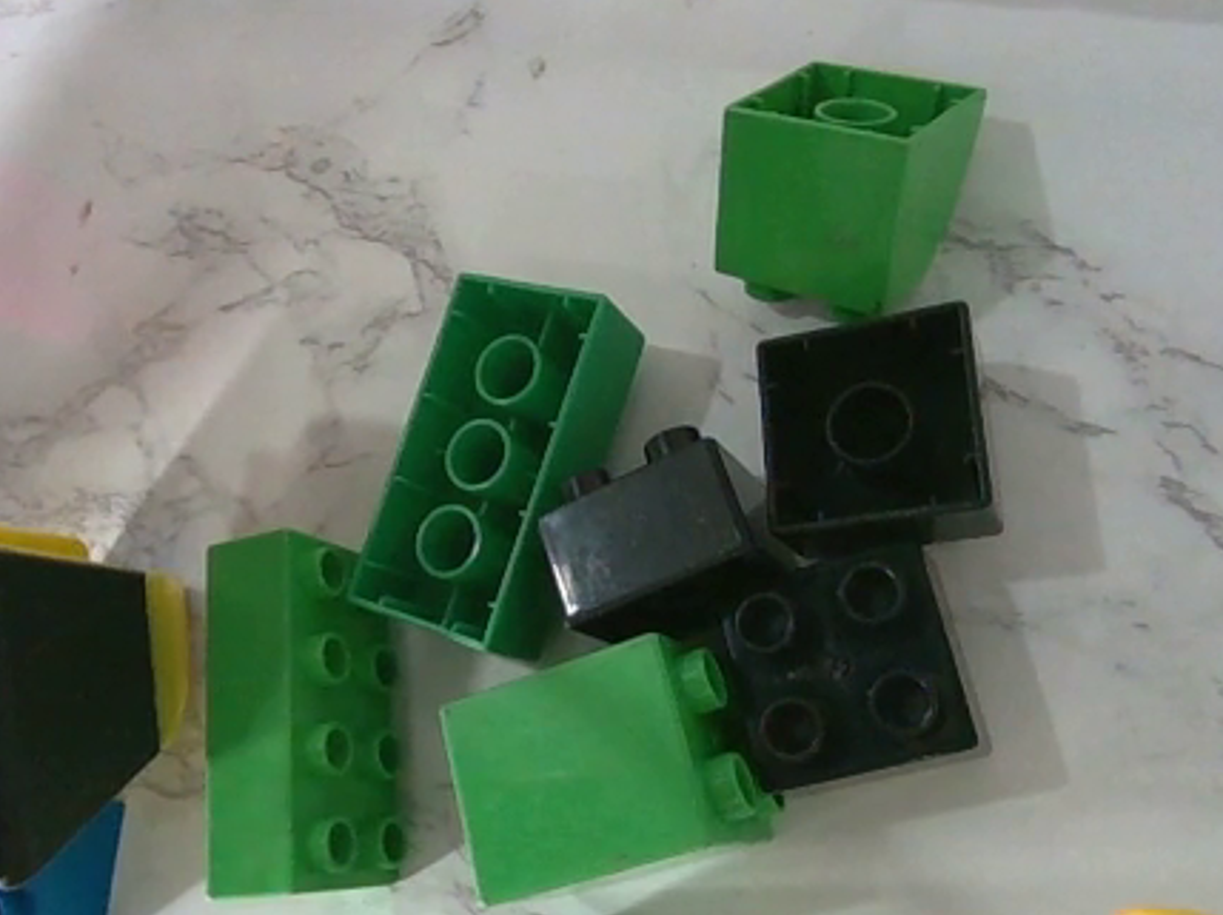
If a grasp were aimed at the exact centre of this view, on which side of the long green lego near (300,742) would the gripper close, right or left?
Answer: right
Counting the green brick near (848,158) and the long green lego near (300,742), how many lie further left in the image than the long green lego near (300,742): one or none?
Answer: none
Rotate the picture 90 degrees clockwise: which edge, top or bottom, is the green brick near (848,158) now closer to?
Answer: bottom
